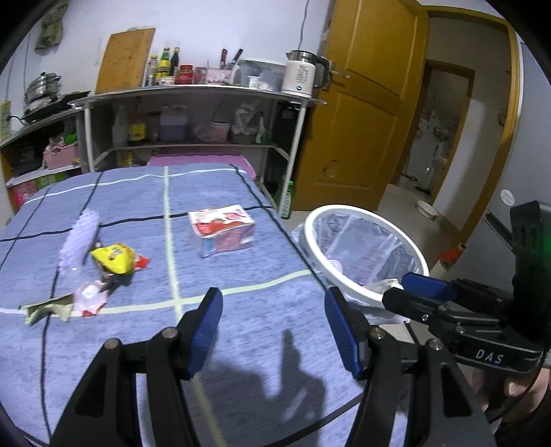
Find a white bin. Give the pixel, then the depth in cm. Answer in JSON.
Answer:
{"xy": [366, 254], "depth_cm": 43.2}

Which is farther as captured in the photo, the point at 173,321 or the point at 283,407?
the point at 173,321

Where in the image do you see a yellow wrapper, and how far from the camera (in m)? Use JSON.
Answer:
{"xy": [115, 263], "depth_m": 0.172}

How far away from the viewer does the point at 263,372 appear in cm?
15.0

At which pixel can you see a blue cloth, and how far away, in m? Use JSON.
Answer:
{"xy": [241, 344], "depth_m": 0.168}

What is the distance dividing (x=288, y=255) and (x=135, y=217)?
0.772 ft

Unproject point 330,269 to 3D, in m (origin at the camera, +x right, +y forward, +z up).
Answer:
(0.074, 0.264, -0.043)

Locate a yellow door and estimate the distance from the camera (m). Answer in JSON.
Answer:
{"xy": [358, 113], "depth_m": 1.052}

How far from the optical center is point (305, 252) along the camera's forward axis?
29.8 cm

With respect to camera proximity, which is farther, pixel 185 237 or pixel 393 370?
pixel 185 237

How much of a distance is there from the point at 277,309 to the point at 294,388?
8.2 centimetres

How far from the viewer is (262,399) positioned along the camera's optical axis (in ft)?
0.427

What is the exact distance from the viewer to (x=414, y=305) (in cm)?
11.7

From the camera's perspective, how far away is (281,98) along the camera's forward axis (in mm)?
854

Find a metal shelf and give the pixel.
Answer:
(193, 93)

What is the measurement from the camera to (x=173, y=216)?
0.965 feet

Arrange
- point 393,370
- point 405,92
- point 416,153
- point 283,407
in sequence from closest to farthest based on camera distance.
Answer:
point 393,370 < point 283,407 < point 405,92 < point 416,153

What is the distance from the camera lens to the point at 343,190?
1393 mm

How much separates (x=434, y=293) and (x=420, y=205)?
240.7cm

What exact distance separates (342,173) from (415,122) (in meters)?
2.002

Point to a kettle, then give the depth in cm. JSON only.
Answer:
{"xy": [301, 77], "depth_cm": 73.6}

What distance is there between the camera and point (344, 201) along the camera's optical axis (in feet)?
4.778

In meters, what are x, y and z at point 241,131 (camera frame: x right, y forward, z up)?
(-0.175, 1.090, 0.596)
